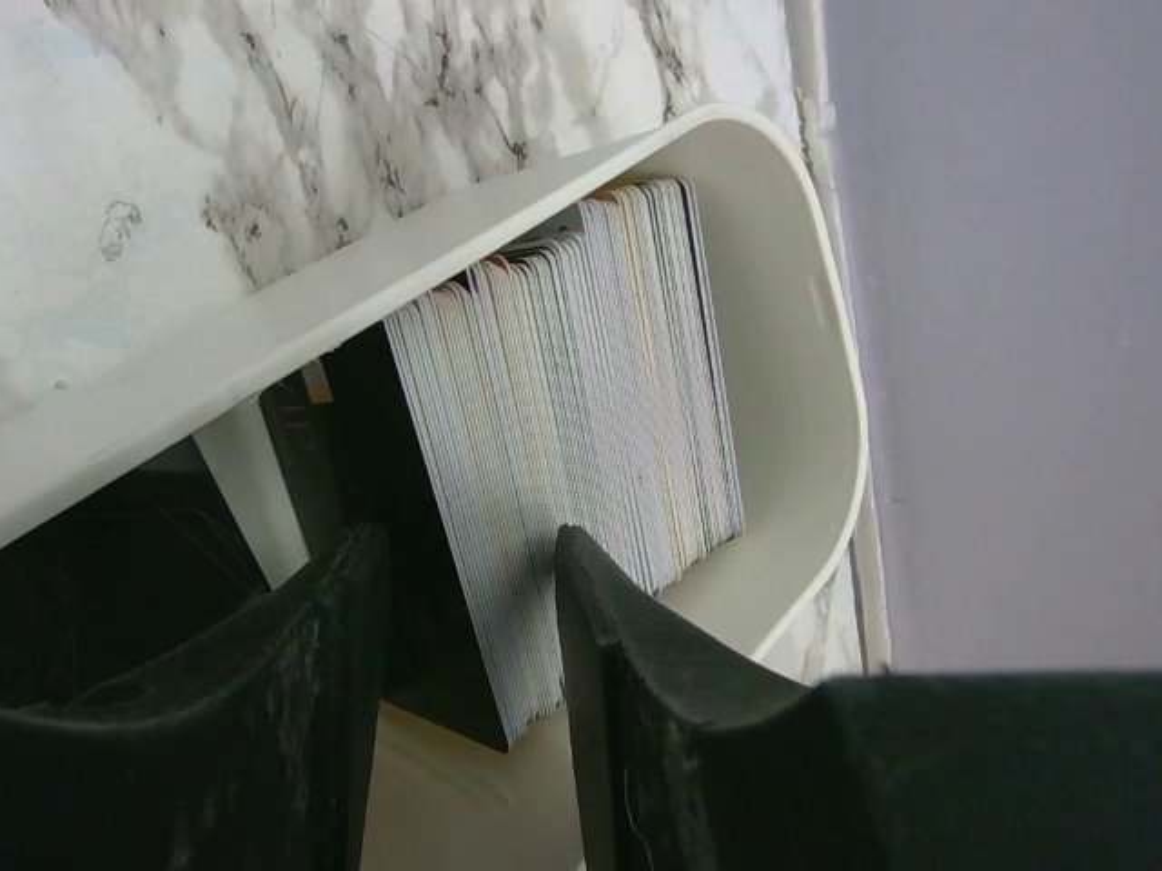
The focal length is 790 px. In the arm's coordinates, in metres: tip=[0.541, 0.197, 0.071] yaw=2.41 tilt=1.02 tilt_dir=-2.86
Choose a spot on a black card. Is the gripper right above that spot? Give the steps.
Black card: at (422, 617)
Spot straight below the gripper: (471, 539)
Offset right in the picture ≈ -0.006 m
Offset up in the picture ≈ -0.016 m
Picture right, in the arm's axes = (cos(yaw), sin(yaw)) = (cos(2.41), sin(2.41)) = (-0.744, 0.668)
Picture up, in the arm's axes = (-sin(yaw), cos(yaw)) = (-0.668, -0.744)
Move = offset right × picture right + offset up × picture up = -0.006 × (-0.744, 0.668) + (-0.016) × (-0.668, -0.744) = (0.015, 0.008) m
Target = tip + move = (0.541, 0.197) + (0.015, 0.008) = (0.556, 0.205) m
Distance to move = √(0.015² + 0.008²) = 0.017 m
Lined up (within 0.02 m)? 0.017 < 0.02, so yes
